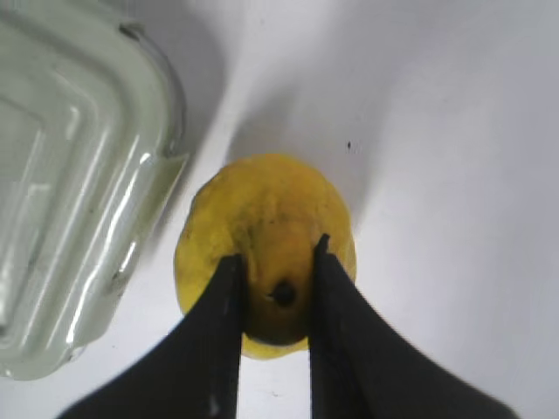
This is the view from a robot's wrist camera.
Operator: How far does the spot at <390, 302> sit from the spot at <110, 338> in inches? Return JSON.
Robot: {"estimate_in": 6.0}
Operator: Judging from the image, how far is the spot at <255, 398> from the spot at <258, 301> in inches? Return JSON.
Robot: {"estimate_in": 6.2}
Operator: From where the camera sits, does the spot at <258, 301> lie nearer than the spot at <390, 302>? Return JSON.
Robot: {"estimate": true}
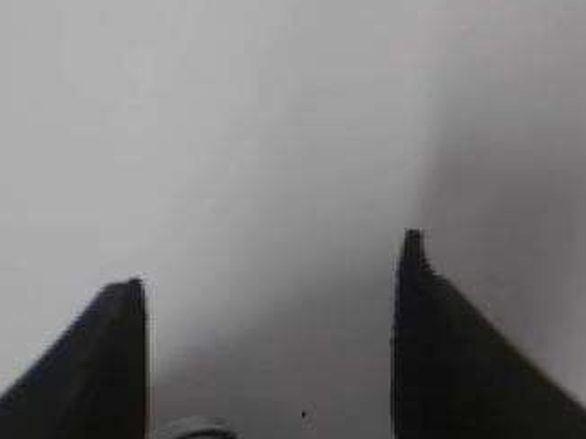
Operator: How far does the spot at <561, 336> sit from the spot at <263, 264> in inches? Return JSON.
Robot: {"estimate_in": 3.1}
Operator: Judging from the image, how far is the spot at <20, 358> from the spot at <406, 8> in inches? Return JSON.
Robot: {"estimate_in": 6.3}
Operator: From where the camera sits, does the spot at <31, 109> lie nearer than the spot at <263, 264>? Return JSON.
Robot: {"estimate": false}
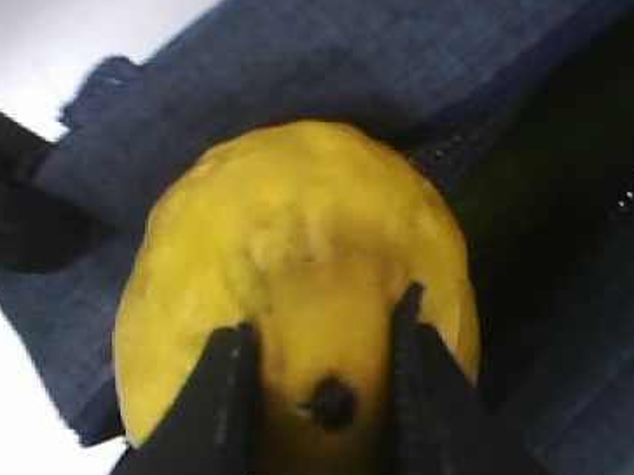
Operator: How far does the spot at <180, 437> sit from the spot at <9, 224> in inches? Return JSON.
Robot: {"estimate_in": 3.5}
Operator: Judging from the image, how far is the spot at <306, 334> from the spot at <187, 82> in inches? Return JSON.
Robot: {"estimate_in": 2.7}
Operator: From where the camera sits, does the spot at <131, 48> lie nearer than the spot at <306, 334>? Return JSON.
Robot: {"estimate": false}
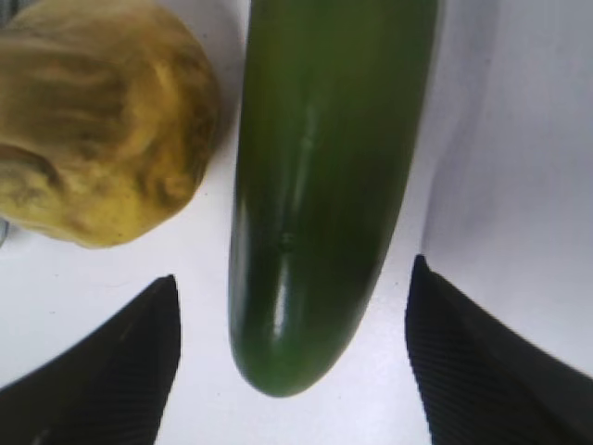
Operator: How far does the spot at <220, 76> sit from the spot at <196, 412> in inches? Return JSON.
Robot: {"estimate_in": 5.0}
Operator: Judging from the image, how far is the spot at <397, 63> from the spot at <544, 148> in inches? Return JSON.
Robot: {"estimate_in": 2.0}
Operator: From where the camera sits, does the spot at <220, 76> lie nearer than the spot at <544, 148>? Return JSON.
Robot: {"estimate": false}
